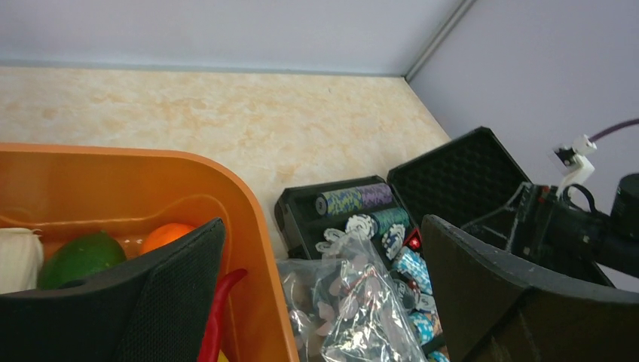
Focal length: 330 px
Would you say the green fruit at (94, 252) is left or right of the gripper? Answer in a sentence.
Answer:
The green fruit at (94, 252) is positioned to the gripper's left.
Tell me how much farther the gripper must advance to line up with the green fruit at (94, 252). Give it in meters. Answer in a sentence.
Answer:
In the gripper's forward direction, the gap from the tips to the green fruit at (94, 252) measures 0.059m.
